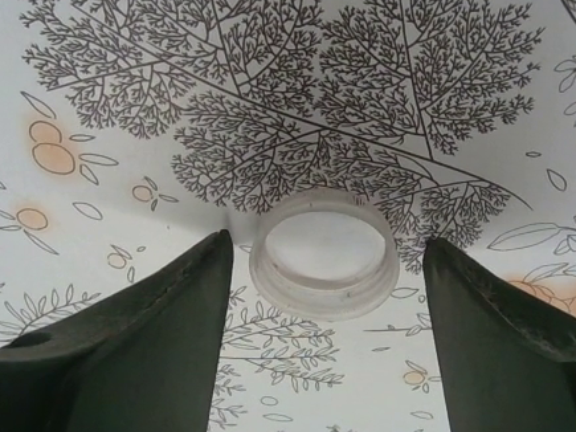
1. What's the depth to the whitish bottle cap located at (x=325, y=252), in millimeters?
156 millimeters
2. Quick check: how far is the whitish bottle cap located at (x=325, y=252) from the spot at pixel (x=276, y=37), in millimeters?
66 millimeters
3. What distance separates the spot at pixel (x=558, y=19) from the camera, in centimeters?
10.9 centimeters
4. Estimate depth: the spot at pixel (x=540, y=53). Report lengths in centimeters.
11.4 centimeters
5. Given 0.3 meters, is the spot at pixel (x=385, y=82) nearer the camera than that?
yes
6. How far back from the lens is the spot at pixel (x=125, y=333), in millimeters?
82 millimeters
